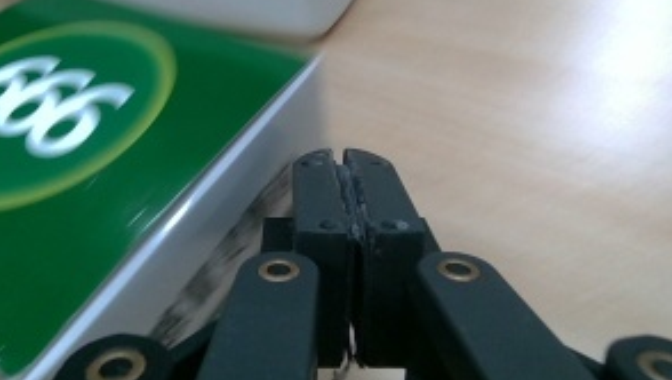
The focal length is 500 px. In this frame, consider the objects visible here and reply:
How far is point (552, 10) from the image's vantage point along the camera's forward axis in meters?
0.230

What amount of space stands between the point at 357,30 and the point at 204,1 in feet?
0.242

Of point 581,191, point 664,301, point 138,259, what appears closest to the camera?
point 138,259

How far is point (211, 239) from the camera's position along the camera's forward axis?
9.3 cm

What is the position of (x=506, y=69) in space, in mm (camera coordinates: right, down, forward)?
(69, -49, 206)

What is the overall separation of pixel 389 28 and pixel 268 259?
181 mm

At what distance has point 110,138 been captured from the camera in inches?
3.32

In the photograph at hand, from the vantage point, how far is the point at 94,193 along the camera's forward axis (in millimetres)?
78

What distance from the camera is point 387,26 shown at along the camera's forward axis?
9.10 inches

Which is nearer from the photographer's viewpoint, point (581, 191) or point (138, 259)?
point (138, 259)

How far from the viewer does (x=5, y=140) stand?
0.282ft

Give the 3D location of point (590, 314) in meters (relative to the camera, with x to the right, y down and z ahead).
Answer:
(0.068, 0.033, 0.139)

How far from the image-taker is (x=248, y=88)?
9.2 centimetres

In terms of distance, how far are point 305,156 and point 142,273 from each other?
0.134 feet

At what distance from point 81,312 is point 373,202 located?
0.048 m

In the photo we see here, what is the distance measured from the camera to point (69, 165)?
0.081 m

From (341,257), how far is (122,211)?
0.035 metres

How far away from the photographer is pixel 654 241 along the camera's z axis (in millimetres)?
153

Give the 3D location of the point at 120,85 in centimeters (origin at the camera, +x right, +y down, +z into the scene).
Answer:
(-4.2, -2.0, 9.4)

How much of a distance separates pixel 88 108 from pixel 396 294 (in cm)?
6.5

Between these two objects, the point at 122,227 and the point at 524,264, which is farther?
the point at 524,264

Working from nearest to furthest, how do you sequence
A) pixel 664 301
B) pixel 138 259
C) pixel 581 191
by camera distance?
pixel 138 259
pixel 664 301
pixel 581 191

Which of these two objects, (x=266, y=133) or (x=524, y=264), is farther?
(x=524, y=264)
